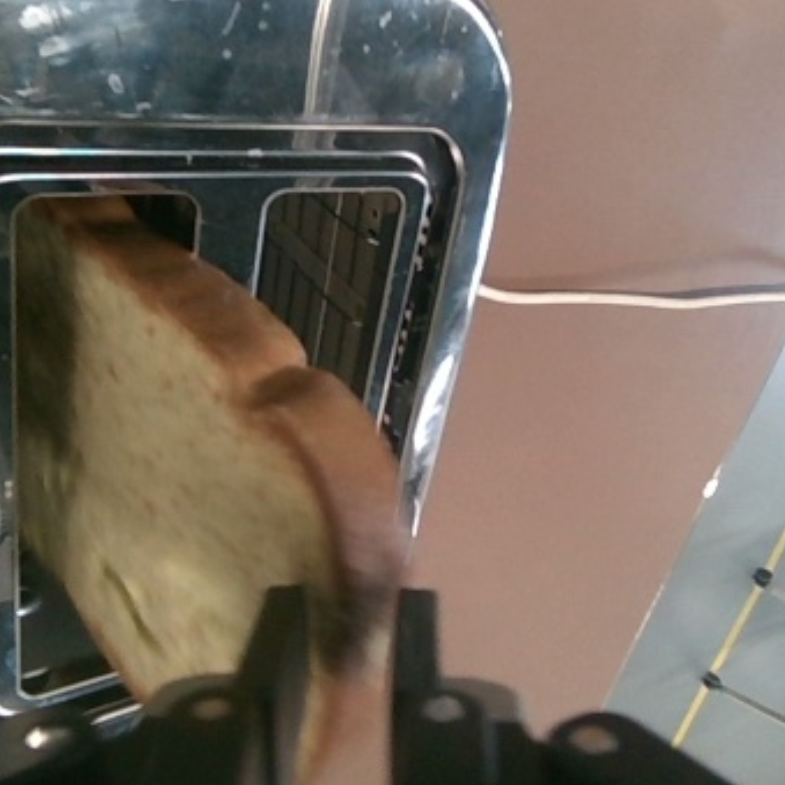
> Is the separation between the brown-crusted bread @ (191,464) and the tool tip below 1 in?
No.
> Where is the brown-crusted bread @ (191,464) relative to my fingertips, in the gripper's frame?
Left: 1.3 in, then up: 1.2 in, then forward: 0.4 in.
